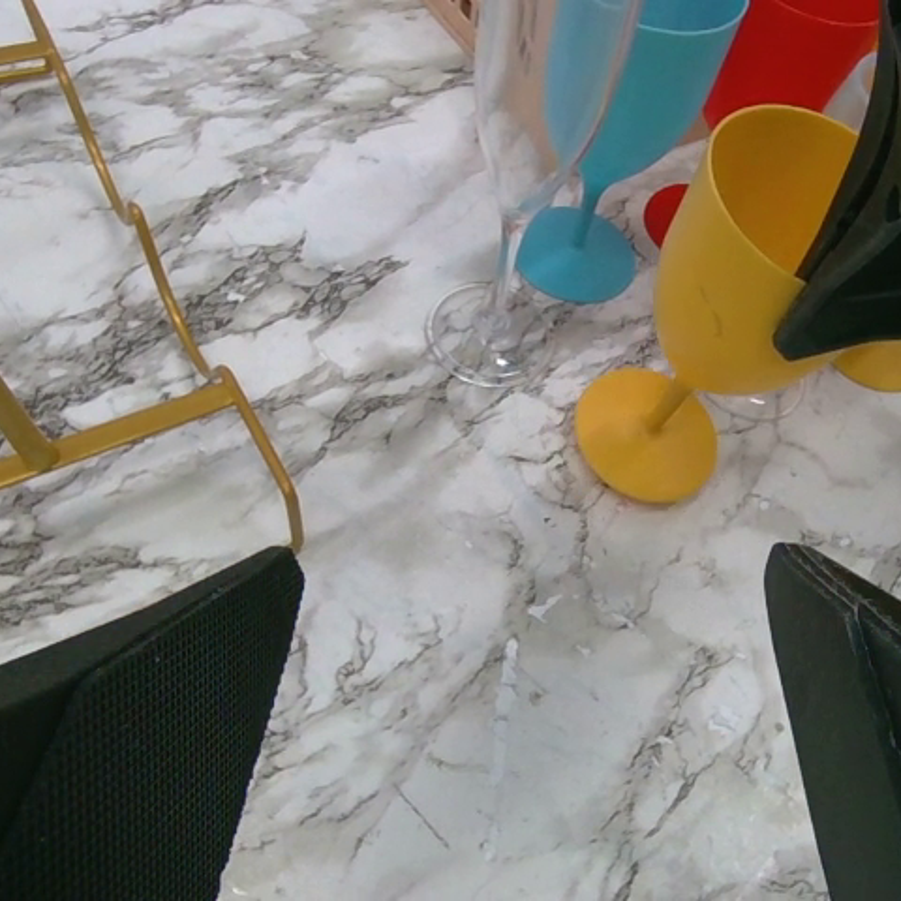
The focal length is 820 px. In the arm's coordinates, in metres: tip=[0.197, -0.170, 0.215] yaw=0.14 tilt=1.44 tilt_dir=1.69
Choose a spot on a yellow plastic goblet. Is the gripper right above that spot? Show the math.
Yellow plastic goblet: pixel (770, 173)
Spot straight below the gripper: (449, 785)
Gap right in the picture ≈ 0.094 m
Gap up in the picture ≈ 0.189 m
Picture right, in the arm's axes = (cos(yaw), sin(yaw)) = (cos(0.14), sin(0.14)) = (0.990, 0.140)
Picture up, in the arm's axes = (-sin(yaw), cos(yaw)) = (-0.140, 0.990)
Move = gap right × picture right + gap up × picture up = 0.094 × (0.990, 0.140) + 0.189 × (-0.140, 0.990) = (0.067, 0.200) m
Target = tip + move = (0.197, -0.170) + (0.067, 0.200) = (0.264, 0.030) m
Distance to move = √(0.067² + 0.200²) = 0.211 m
Lined up (within 0.02 m)? 0.211 ≥ 0.02, so no
